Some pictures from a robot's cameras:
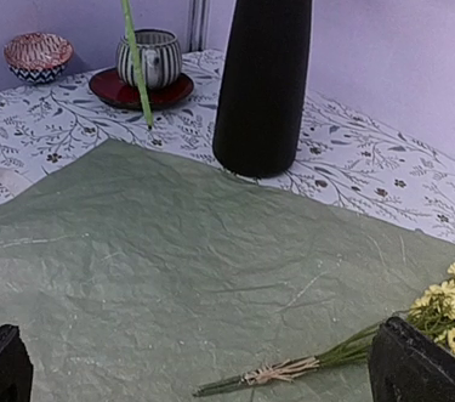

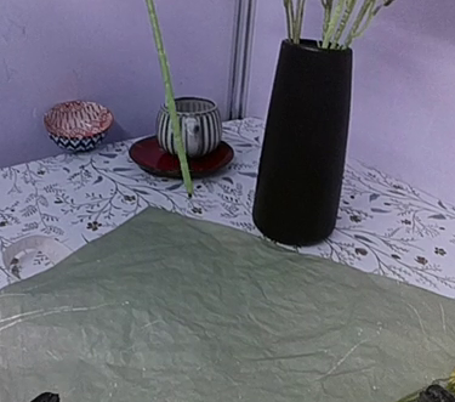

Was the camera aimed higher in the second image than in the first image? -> yes
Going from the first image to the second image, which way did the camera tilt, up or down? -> up
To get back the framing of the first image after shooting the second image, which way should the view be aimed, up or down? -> down
